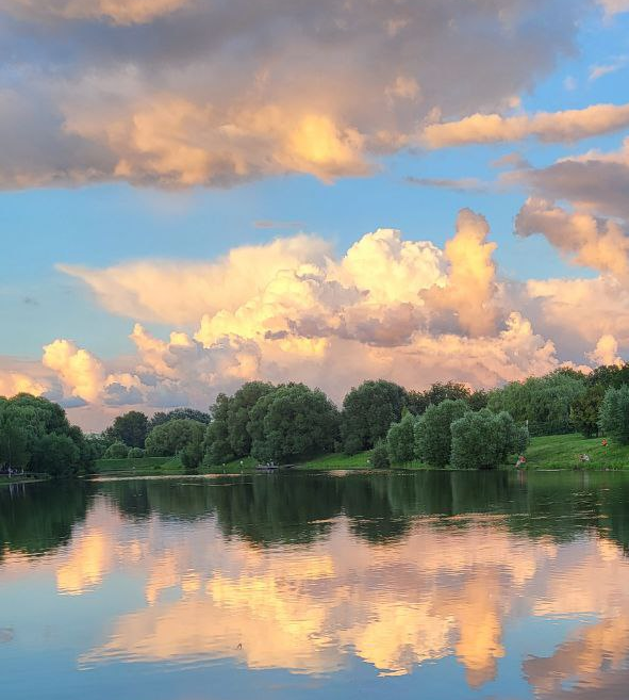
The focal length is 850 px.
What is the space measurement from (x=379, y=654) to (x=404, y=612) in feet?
15.8

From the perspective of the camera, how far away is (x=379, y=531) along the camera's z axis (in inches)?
1960

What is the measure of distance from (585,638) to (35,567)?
88.9 ft

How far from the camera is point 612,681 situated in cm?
1909

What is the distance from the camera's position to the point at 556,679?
19.6 metres

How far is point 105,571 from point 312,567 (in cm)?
954

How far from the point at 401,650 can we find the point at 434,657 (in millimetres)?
1066

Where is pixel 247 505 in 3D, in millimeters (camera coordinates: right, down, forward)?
(-6004, 13914, 76250)

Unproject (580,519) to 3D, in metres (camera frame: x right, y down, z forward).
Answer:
(15.75, 10.02, 50.41)

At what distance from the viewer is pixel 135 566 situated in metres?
39.9

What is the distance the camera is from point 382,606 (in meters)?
28.0

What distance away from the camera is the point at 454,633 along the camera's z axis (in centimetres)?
2409

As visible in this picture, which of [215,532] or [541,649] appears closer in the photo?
[541,649]

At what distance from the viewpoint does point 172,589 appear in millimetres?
33031

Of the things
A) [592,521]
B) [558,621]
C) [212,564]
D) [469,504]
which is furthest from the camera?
[469,504]

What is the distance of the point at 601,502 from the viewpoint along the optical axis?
60.8m

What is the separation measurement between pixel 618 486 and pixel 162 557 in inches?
1859

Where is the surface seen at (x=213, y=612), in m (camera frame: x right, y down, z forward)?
(-3.37, 8.71, 28.34)

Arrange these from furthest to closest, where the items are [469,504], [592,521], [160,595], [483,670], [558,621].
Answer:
[469,504], [592,521], [160,595], [558,621], [483,670]

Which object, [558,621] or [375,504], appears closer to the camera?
[558,621]

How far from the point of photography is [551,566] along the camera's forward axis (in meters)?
34.4

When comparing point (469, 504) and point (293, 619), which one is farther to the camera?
point (469, 504)

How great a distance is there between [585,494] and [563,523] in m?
20.5
